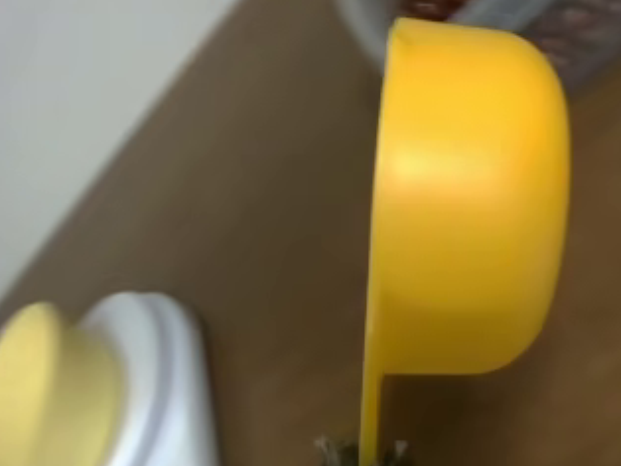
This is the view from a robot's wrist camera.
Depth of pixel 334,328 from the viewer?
31.3 cm.
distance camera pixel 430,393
25.2 cm.
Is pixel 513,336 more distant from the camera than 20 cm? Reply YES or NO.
NO.
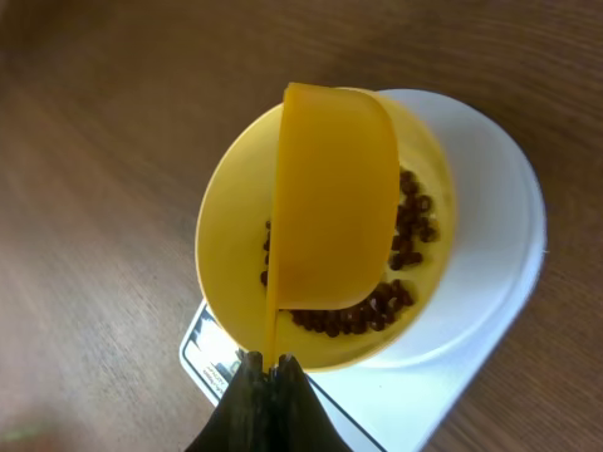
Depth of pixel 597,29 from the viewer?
21.6 cm.
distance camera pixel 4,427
38.1 cm.
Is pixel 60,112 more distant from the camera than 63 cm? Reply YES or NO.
NO.
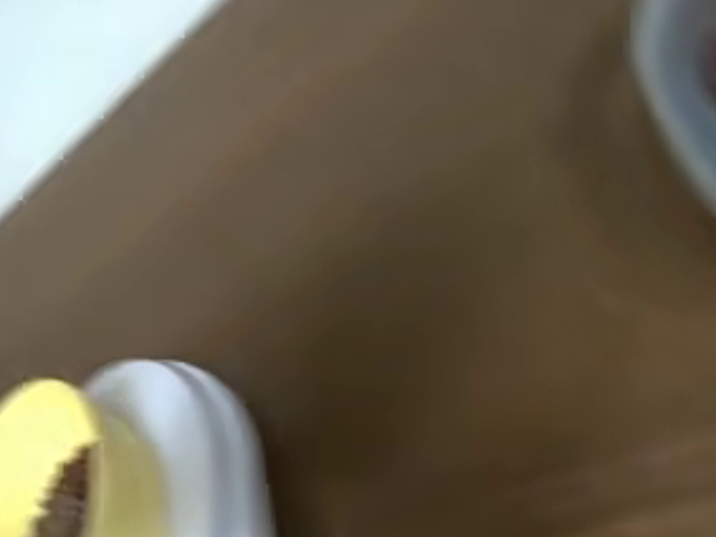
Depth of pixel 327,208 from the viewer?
40.9 cm.
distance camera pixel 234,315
41.9 cm.
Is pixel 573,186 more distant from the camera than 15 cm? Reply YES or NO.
YES.
